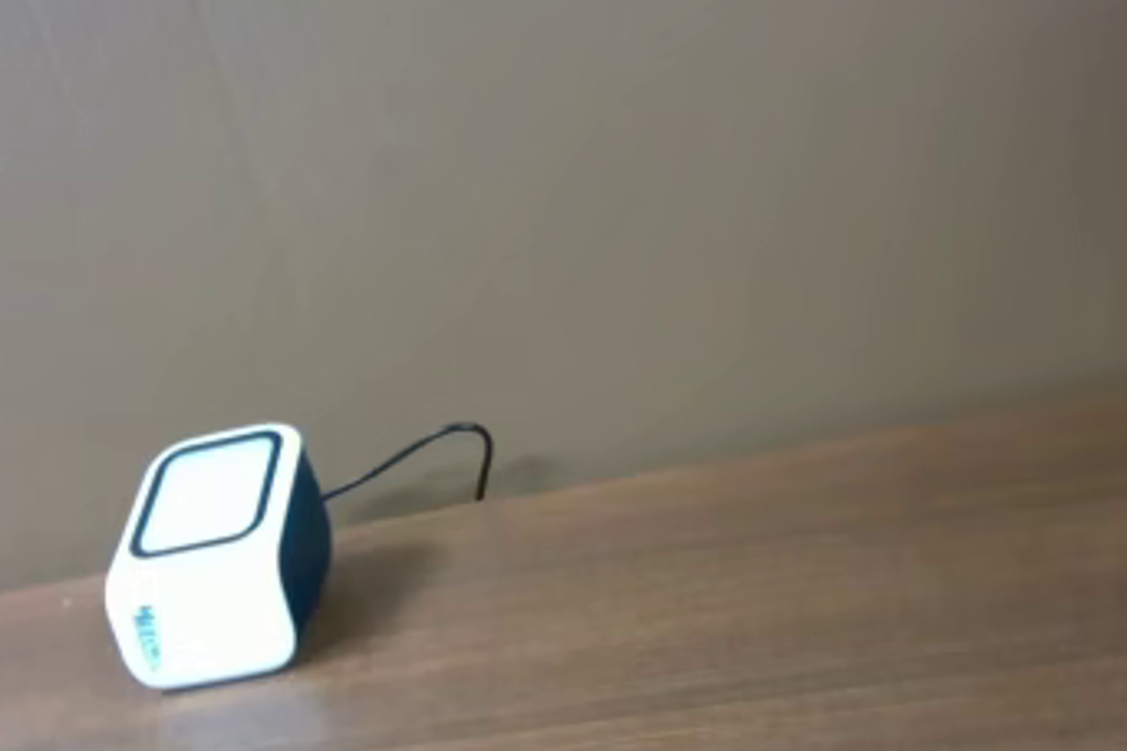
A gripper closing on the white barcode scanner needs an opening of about one hundred nine millimetres.
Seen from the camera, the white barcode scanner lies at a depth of five hundred six millimetres.
